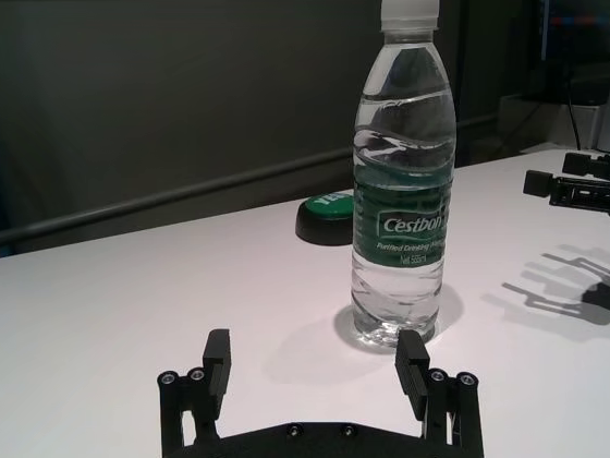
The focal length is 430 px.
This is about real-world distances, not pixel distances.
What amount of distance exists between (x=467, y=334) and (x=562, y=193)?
0.415 ft

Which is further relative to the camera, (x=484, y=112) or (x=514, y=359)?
(x=484, y=112)

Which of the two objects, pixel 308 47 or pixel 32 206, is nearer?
pixel 32 206

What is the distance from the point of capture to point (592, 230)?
48.9cm

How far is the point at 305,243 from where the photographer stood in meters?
0.489

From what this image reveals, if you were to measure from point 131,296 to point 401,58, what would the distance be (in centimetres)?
31.3

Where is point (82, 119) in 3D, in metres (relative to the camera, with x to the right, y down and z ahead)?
(-0.456, -0.224, 0.852)

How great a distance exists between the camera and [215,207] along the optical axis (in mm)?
1100

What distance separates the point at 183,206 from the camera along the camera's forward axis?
105.0 cm

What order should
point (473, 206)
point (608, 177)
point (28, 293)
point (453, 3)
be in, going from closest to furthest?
point (608, 177) < point (28, 293) < point (473, 206) < point (453, 3)

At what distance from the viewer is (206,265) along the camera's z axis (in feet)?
1.471

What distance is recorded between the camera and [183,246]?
1.617 ft

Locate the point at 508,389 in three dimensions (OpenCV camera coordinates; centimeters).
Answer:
(13.0, 10.3, 27.7)

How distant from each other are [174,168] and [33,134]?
293 mm

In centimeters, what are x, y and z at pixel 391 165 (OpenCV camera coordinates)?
(5.3, -3.9, 26.2)

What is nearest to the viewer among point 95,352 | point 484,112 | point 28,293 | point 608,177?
point 95,352

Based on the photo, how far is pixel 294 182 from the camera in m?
1.213

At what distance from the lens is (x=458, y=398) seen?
138 millimetres

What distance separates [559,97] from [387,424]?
1196 mm

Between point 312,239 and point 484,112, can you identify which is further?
point 484,112

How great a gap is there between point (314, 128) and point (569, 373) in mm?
974

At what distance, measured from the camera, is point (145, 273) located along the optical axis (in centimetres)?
43.8

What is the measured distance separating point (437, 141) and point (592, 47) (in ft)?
3.706
